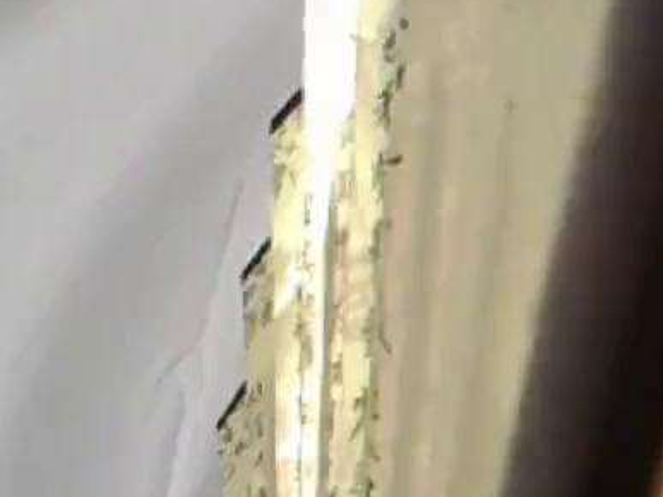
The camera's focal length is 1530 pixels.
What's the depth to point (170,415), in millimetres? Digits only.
1656
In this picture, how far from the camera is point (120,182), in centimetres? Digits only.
150.8
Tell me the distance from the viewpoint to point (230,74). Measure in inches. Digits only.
57.8
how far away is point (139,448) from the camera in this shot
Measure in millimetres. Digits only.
1665
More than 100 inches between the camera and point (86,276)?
no
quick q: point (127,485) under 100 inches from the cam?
yes
